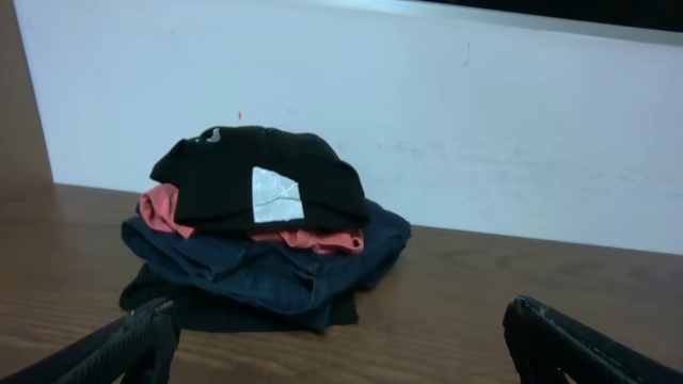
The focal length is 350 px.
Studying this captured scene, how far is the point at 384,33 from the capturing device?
0.534m

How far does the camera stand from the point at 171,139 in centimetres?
60.8

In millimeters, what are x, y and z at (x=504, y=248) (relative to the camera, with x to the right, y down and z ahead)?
(284, 98, 615)

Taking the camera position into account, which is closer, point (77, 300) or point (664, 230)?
point (77, 300)

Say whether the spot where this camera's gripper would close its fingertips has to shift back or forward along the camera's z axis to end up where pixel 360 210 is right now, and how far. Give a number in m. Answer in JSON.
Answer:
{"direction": "forward", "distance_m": 0.277}

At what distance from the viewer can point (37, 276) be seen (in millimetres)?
412

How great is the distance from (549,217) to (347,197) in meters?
0.462

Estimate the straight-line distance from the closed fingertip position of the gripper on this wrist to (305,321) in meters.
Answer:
0.275

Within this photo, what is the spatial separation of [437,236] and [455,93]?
24.8cm

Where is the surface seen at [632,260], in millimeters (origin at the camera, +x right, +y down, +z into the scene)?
(525, 124, 625)

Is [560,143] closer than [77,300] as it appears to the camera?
No

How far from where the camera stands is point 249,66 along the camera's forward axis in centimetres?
55.9

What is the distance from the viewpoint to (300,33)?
0.538 meters

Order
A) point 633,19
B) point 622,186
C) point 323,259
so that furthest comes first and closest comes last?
point 622,186 > point 633,19 > point 323,259

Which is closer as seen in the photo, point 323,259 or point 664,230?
point 323,259

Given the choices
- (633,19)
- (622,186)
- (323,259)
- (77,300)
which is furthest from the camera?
(622,186)

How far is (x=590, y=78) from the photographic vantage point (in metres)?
0.548

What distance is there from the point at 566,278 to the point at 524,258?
0.067 metres

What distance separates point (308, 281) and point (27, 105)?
60.0cm

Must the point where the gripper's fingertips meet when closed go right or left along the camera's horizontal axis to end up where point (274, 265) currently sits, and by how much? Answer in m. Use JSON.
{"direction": "left", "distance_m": 0.069}

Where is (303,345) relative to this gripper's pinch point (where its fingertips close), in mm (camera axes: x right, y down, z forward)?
(-42, 127, 268)

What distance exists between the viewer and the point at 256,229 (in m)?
0.348

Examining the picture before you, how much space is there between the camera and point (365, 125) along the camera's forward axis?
1.927 feet

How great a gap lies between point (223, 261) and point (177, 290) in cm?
8.3

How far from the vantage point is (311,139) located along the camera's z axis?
1.544 ft

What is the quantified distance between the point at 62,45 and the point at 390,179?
1.914 feet

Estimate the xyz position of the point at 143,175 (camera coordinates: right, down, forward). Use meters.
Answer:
(-0.370, -0.032, 0.635)
